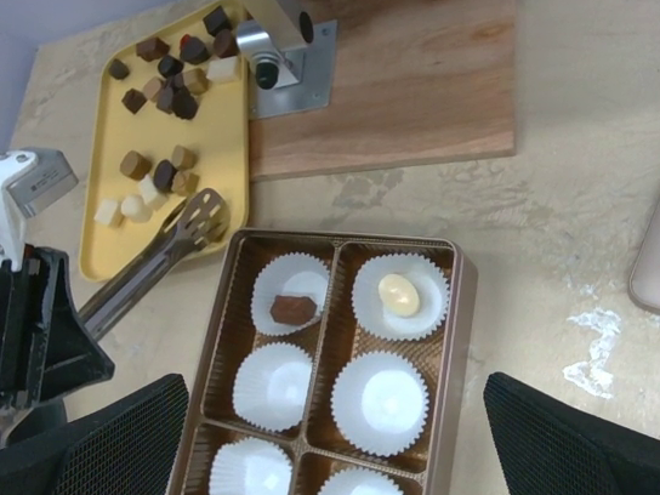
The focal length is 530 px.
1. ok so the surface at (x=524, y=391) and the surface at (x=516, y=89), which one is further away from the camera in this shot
surface at (x=516, y=89)
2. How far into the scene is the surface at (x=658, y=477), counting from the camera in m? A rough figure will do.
0.07
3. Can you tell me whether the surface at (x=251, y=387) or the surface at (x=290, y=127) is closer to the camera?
surface at (x=251, y=387)
